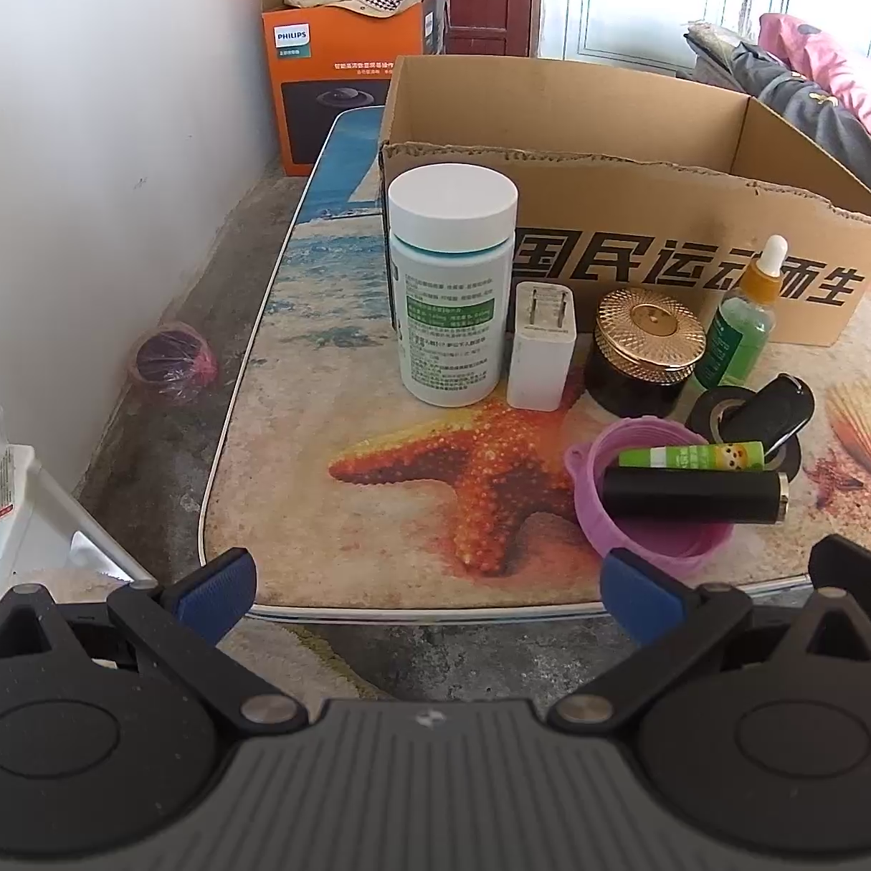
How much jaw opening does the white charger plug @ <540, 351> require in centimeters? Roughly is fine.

~3 centimetres

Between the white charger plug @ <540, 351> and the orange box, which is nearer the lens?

The white charger plug

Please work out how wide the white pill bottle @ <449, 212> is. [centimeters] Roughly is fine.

~5 centimetres

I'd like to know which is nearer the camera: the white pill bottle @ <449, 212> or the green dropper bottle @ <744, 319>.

The white pill bottle

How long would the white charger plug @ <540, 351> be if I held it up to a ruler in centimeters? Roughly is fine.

~6 centimetres

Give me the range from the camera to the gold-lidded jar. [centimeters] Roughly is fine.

~23 centimetres

